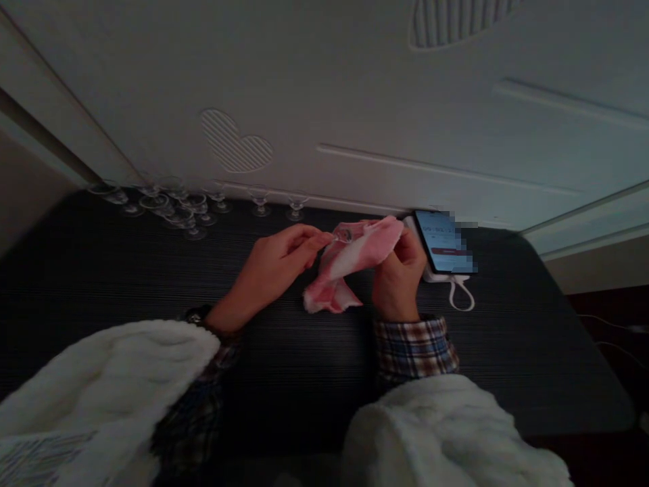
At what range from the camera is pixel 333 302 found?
25.2cm

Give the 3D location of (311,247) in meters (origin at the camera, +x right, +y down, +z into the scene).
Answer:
(-0.012, 0.004, 0.199)

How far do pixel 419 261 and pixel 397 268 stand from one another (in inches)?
1.31

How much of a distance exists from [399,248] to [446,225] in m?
0.180

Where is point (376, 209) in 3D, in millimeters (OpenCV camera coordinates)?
(85, -74, 349)

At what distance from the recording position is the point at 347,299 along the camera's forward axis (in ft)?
0.818

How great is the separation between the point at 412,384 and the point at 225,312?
18.6 cm

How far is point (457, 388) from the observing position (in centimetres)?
18.8

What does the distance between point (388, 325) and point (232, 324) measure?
5.94 inches

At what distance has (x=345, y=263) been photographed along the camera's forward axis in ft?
0.705

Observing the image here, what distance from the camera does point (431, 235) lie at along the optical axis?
0.336m

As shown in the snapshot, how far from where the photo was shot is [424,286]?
0.327m

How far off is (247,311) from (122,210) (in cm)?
29.0

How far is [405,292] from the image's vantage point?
21.1 centimetres

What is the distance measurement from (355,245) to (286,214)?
186 millimetres

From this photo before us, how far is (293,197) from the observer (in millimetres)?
305

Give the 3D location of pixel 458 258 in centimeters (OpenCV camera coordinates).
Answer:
(19.4, 3.0, 31.1)

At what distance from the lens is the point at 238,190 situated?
0.982 ft
